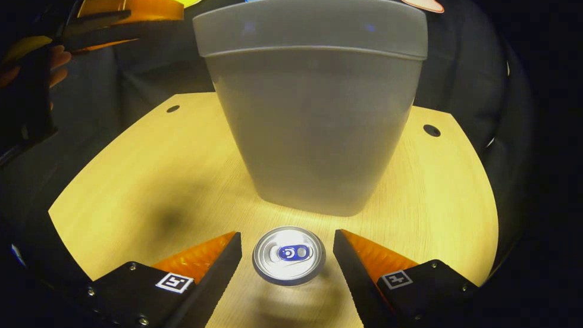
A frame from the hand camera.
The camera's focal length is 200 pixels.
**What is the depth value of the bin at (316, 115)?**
154 mm.

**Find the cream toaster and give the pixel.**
Not in view.

